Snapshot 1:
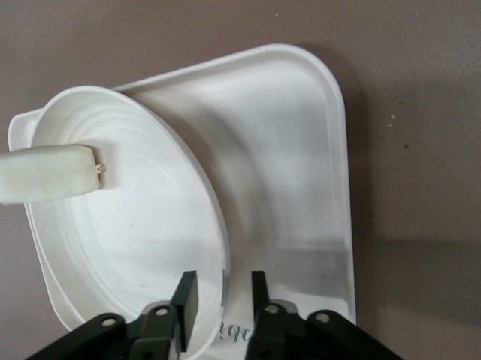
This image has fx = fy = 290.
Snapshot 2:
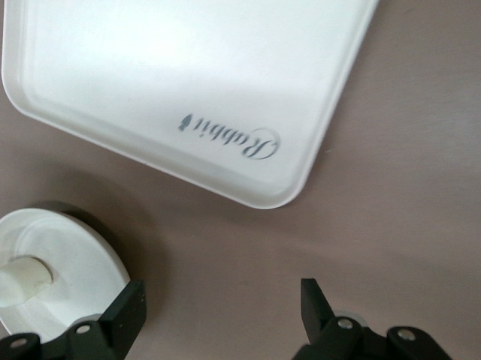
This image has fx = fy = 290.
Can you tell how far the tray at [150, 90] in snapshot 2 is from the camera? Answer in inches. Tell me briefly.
10.1 in from the camera.
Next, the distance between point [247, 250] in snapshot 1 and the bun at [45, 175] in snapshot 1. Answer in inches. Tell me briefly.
The distance is about 5.8 in.
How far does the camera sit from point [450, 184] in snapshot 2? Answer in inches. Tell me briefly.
About 8.2 in from the camera.
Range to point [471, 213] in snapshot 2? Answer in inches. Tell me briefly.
8.2 in.
